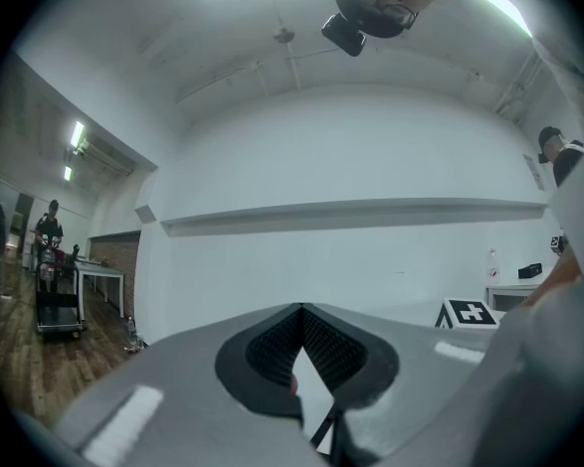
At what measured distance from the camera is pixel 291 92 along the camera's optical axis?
1287 millimetres

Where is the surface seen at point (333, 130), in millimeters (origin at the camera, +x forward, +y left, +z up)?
(1047, -337, 843)

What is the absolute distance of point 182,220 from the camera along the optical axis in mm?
1286

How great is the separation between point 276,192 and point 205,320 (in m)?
1.24

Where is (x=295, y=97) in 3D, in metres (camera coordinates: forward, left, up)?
(1.246, -0.028, 1.436)

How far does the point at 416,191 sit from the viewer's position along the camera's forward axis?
0.80m

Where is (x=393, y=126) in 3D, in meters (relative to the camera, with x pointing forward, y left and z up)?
(0.935, -0.848, 0.898)

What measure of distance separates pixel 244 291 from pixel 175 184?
1362 mm

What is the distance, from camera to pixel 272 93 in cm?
133.3

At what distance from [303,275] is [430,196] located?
1.03 m

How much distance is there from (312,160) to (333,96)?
0.88 meters

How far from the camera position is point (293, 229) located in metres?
1.10

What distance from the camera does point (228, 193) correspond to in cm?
113.9

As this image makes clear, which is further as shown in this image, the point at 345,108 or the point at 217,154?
the point at 217,154

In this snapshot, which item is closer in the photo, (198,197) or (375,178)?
(375,178)

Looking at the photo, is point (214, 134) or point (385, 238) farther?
point (214, 134)

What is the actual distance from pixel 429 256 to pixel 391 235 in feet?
1.08

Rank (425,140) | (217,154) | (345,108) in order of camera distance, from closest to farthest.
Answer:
(425,140) → (345,108) → (217,154)

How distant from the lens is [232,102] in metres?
1.43

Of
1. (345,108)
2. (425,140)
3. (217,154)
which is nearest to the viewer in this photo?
(425,140)

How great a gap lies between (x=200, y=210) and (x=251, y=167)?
0.57 meters

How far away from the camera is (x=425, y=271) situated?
81.3cm

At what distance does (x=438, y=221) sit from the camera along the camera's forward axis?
0.85 metres
